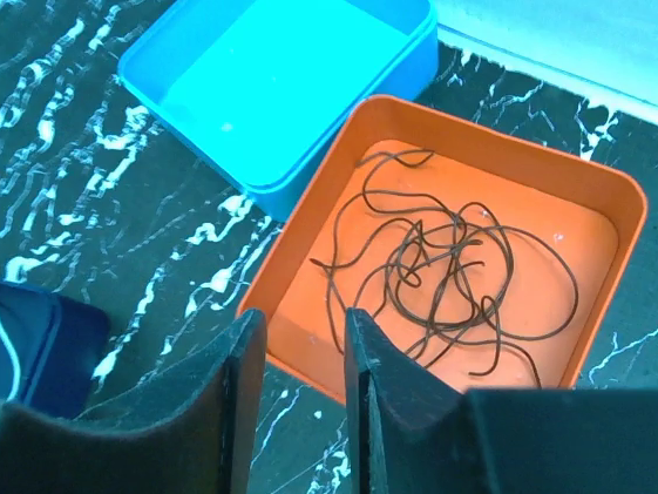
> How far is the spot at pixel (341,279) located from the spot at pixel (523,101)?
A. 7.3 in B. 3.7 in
A
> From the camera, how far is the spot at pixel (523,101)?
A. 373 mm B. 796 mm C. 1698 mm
A
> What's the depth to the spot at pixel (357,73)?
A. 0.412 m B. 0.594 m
A
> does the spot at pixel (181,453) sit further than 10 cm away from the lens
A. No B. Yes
A
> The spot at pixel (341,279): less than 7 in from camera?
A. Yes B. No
B
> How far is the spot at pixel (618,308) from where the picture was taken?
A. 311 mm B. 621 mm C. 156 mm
A
